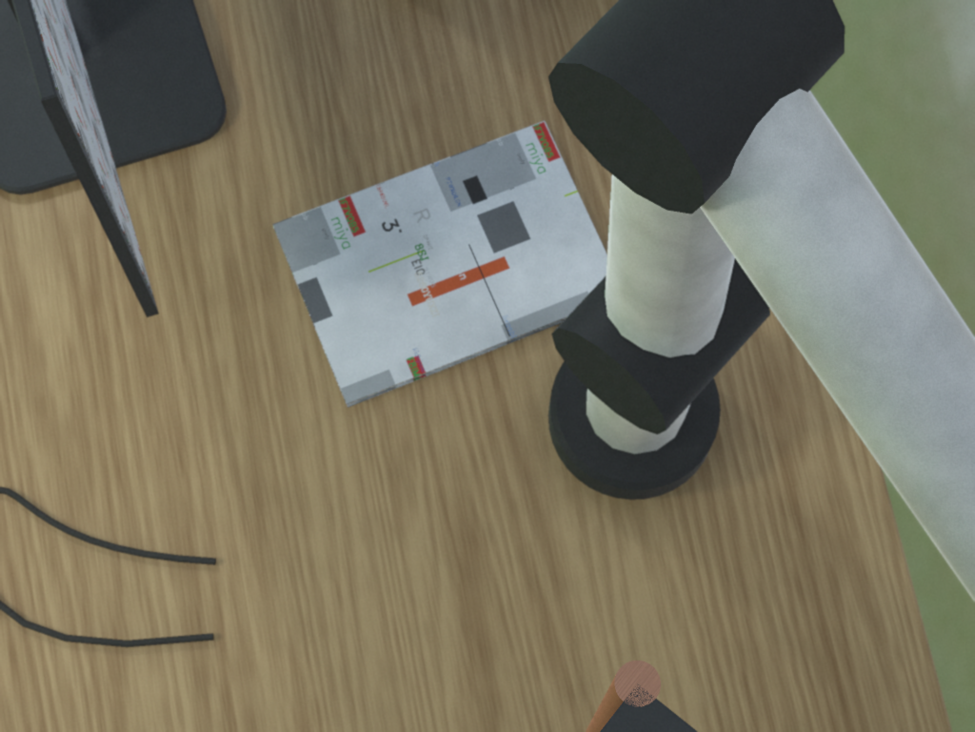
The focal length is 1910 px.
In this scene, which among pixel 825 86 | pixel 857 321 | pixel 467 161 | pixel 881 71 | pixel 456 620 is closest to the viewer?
pixel 857 321

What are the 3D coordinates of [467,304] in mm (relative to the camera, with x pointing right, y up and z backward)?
(-14, 41, -1277)

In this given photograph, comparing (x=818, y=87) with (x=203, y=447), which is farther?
(x=818, y=87)

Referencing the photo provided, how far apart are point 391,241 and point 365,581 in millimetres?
232

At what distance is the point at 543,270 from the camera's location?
4.217 feet

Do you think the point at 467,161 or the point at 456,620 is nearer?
the point at 456,620

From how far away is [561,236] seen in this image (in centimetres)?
129.3

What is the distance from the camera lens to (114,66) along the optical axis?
1326 millimetres

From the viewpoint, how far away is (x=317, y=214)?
4.249 feet

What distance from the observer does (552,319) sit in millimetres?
1275

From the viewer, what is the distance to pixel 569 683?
121.2cm

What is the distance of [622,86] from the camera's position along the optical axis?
74.5 centimetres

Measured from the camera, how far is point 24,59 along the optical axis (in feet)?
4.351

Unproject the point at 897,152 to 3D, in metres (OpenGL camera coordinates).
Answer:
(0.368, 0.192, -1.710)

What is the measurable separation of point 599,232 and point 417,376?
16.2 cm

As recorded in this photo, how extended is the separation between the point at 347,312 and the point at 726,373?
0.257 metres

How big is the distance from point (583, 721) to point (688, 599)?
0.104 meters
